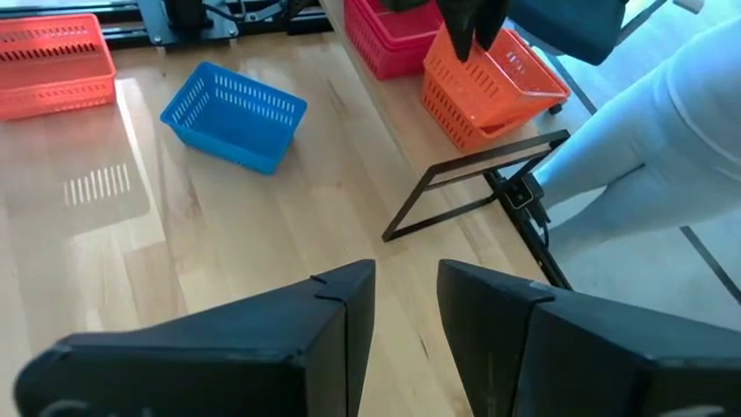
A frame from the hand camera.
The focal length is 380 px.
According to the camera on the gripper, do we move up or down to point at the red basket at (391, 46)?
up
How far must the jaws travel forward to reach the level of the orange basket at (469, 137) in millimeters? Leave out the unit.
304
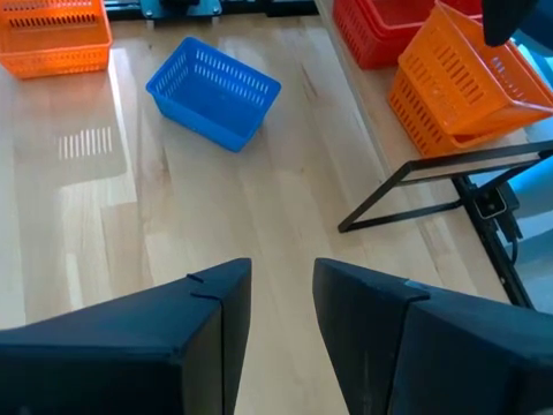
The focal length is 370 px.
According to the camera on the gripper, do we move up or down to point at the orange basket at (485, 93)?
up
How far must the jaws travel forward to reach the level of the orange basket at (485, 93) in millimeters? Leave out the unit.
245
